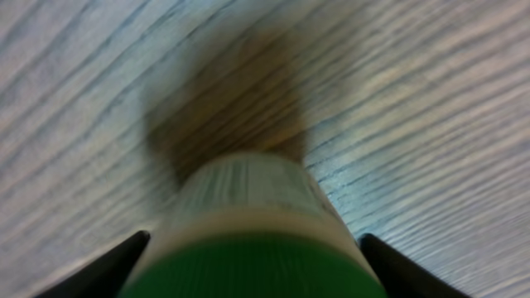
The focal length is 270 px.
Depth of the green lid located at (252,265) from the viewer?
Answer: Around 57 mm.
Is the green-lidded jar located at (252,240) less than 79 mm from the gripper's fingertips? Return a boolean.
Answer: True
